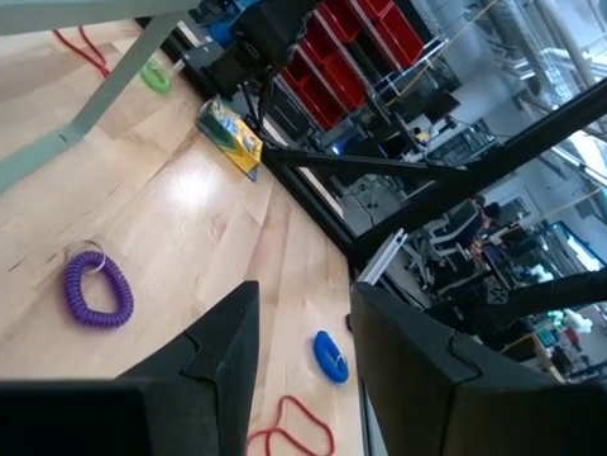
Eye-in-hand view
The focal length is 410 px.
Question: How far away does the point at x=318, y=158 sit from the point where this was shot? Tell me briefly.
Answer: In this image, the depth of the point at x=318, y=158 is roughly 66.0 centimeters.

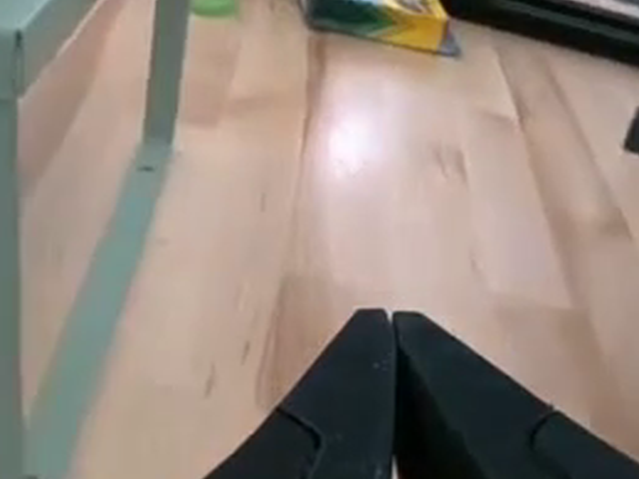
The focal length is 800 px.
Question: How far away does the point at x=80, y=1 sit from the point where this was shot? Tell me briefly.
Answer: In this image, the depth of the point at x=80, y=1 is roughly 14.8 centimeters.

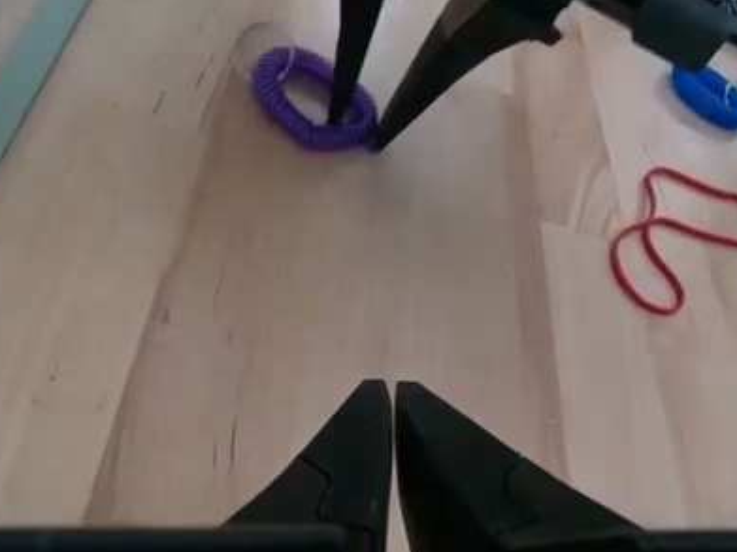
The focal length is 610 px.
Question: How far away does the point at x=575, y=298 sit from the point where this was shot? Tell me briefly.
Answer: In this image, the depth of the point at x=575, y=298 is roughly 24.2 centimeters.

